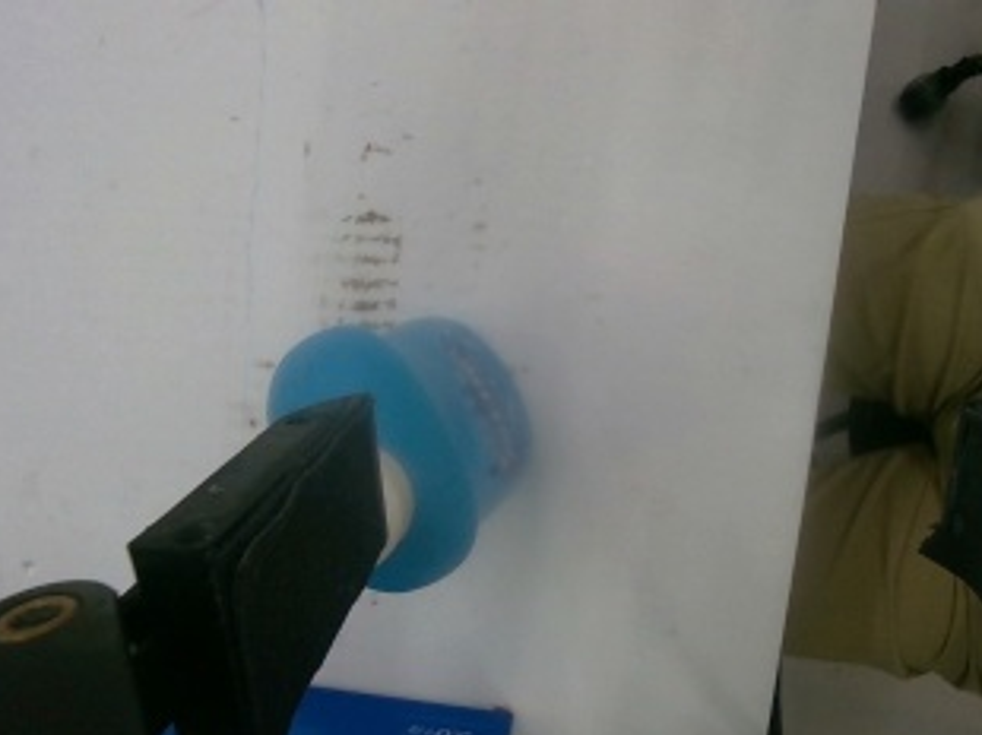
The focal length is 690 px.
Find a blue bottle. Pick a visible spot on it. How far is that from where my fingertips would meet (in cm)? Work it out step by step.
Where the fingertips would meet: at (651, 426), depth ≈ 11.4 cm
Blue bottle: at (454, 432), depth ≈ 21.2 cm
Ahead = object depth − fingertip depth = 21.2 − 11.4 = 9.8 cm
Right of the fingertips ≈ -5.2 cm
Down from the fingertips ≈ 0.8 cm
Distance = √(ahead² + right² + down²) = √(9.8² + (-5.2)² + 0.8²) = 11.1 cm
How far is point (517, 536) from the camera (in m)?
0.366
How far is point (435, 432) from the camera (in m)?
0.200
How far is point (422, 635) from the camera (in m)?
0.371
